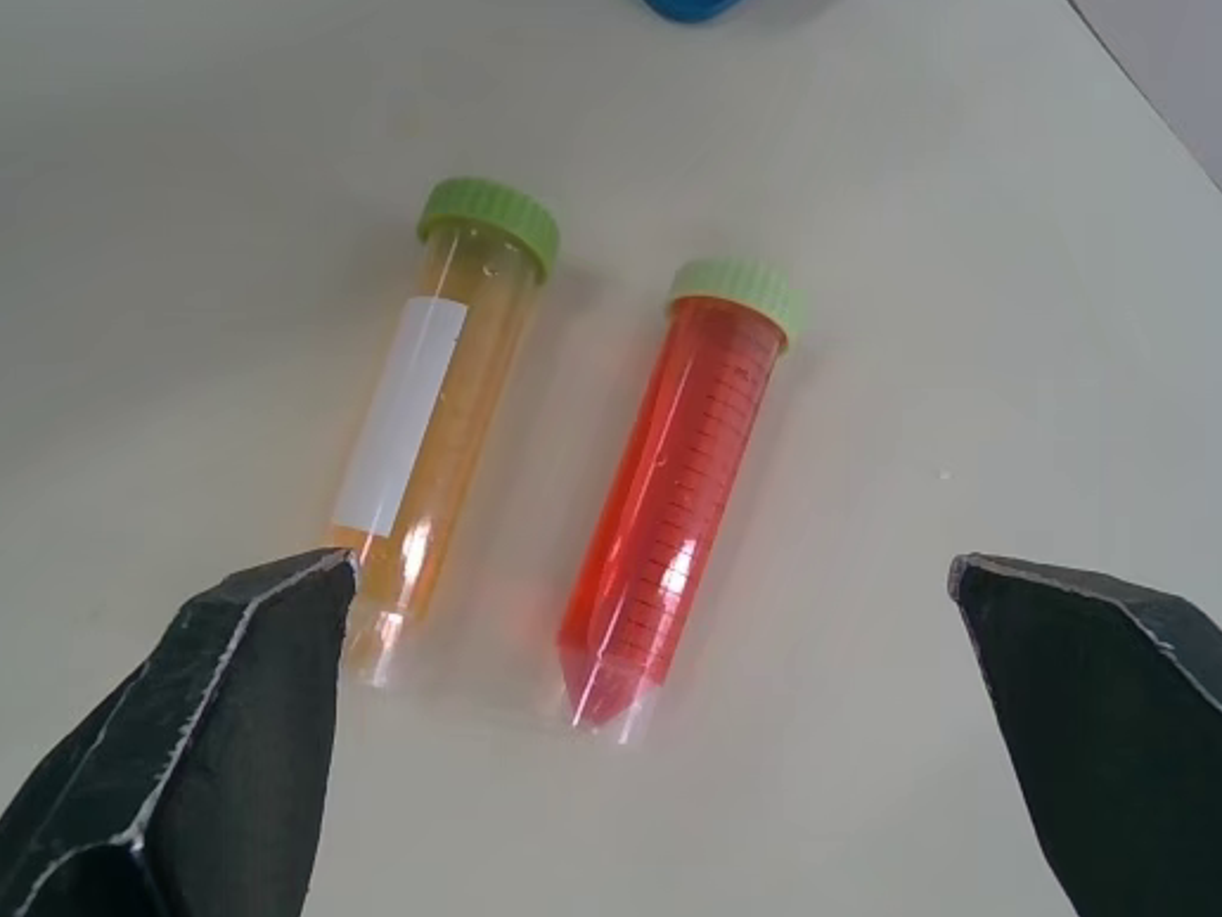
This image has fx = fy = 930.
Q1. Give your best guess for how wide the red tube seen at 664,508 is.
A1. 2.8 cm or so.

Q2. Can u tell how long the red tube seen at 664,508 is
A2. That's around 10.9 cm.

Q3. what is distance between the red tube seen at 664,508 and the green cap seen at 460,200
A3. It's about 8.8 cm.

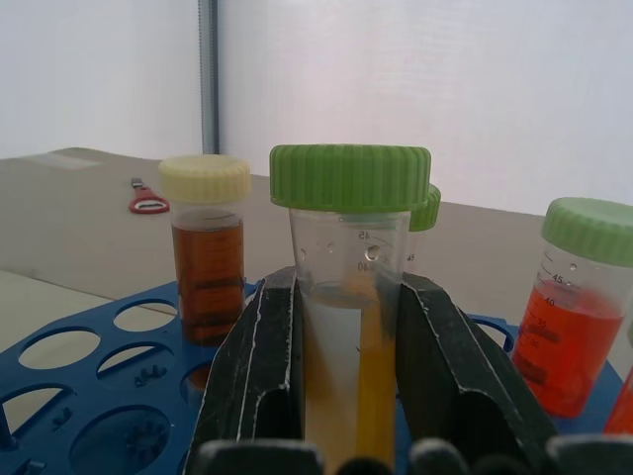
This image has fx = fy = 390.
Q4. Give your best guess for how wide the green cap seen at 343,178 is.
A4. 1.2 cm or so.

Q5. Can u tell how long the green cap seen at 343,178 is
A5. That's around 3.0 cm.

